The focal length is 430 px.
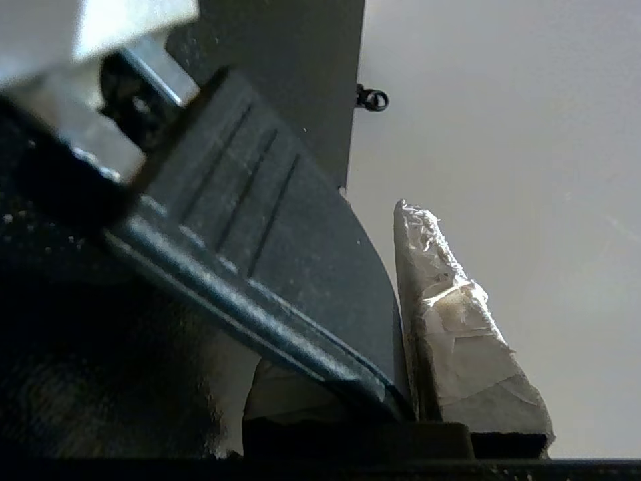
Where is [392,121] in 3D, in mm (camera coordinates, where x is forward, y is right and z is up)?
(332, 56, 92)

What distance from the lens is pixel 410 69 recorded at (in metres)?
0.317

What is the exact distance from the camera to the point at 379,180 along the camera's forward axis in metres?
0.349

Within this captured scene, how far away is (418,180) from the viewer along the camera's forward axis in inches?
13.61

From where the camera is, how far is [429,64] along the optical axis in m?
0.313

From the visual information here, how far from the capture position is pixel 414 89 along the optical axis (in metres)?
0.321

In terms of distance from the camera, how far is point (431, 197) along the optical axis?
0.361 meters

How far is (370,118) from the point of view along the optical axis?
339 millimetres

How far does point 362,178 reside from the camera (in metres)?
0.353

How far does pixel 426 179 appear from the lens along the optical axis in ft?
1.141
